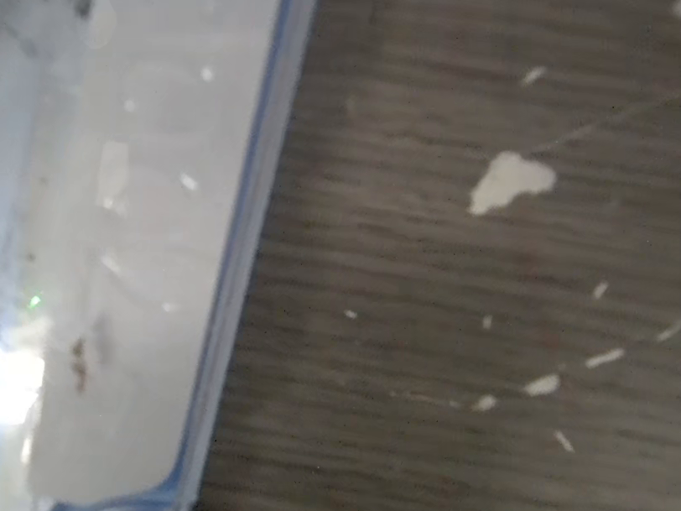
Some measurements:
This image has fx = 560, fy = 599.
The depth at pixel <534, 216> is 3.2 inches.
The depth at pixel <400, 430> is 3.3 inches.
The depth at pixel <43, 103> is 2.5 inches.
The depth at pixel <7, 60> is 2.5 inches.
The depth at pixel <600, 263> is 3.3 inches.
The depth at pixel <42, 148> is 2.5 inches.
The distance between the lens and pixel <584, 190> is 3.2 inches.
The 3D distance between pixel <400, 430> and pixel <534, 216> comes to 1.3 inches.
